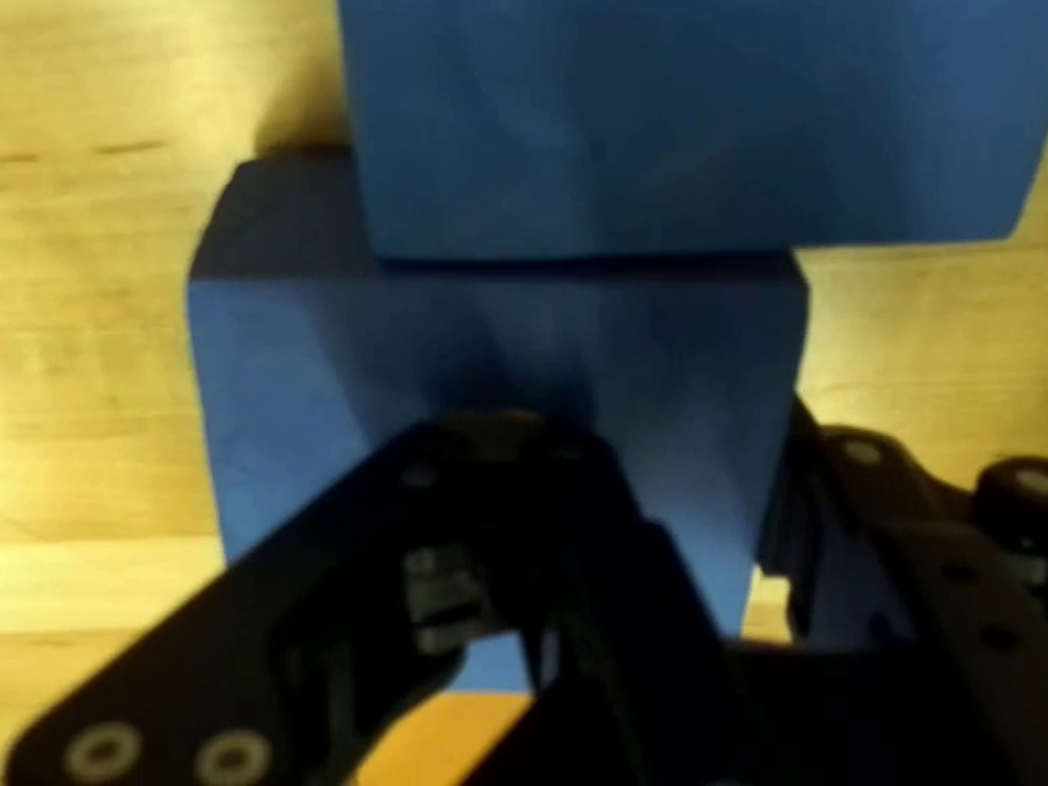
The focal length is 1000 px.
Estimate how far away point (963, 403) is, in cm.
17.3
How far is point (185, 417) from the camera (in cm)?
17.9
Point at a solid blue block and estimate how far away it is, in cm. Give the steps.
Pixel: (345, 346)
Edge pixels: (192, 343), (784, 429)
Size in pixels = sqrt((784 - 192)^2 + (429 - 343)^2) = 598 px
Actual size ≈ 7.6 cm
Depth = focal length * actual size / size in pixels = 1000 * 7.6 / 598 = 12.7 cm
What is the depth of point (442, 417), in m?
0.13
